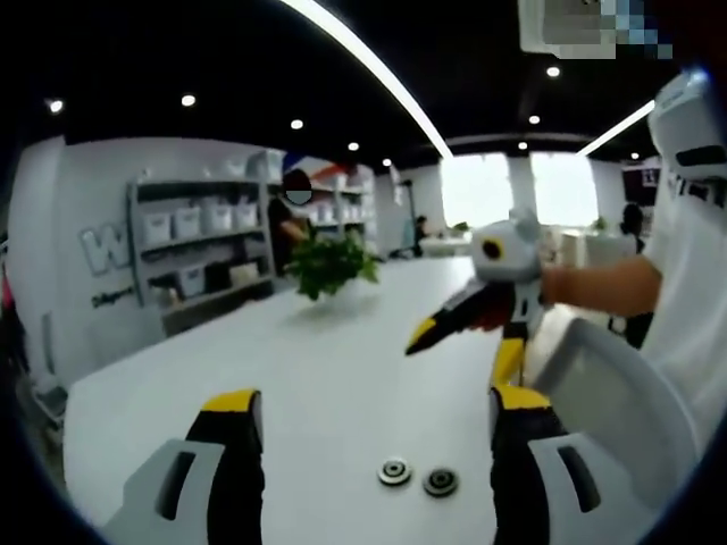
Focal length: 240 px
> Which sits further from the lens, the spot at pixel (486, 388) or the spot at pixel (248, 348)?
The spot at pixel (248, 348)
> please estimate depth for the spot at pixel (248, 251)
A rough figure will do.
2.7 m
> Give me the depth of the spot at pixel (194, 215). A rough figure will do.
1.7 m
> Find the distance between the spot at pixel (184, 250) and the camera. A rough figure will do.
2.0 m
> the depth at the spot at pixel (233, 220)? A rough figure will do.
2.1 m
> Please tell me the depth of the spot at pixel (425, 275) as seen from the camera. A rough figure will do.
1.4 m
